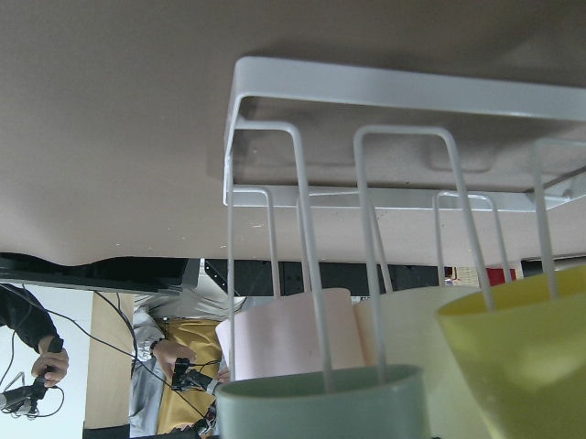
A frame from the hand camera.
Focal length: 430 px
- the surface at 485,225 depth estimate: 15.6 inches.
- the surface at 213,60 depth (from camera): 5.8 inches.
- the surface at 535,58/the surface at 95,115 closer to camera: The surface at 535,58.
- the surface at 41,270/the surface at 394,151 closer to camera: The surface at 394,151.
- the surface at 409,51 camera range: 5.7 inches.
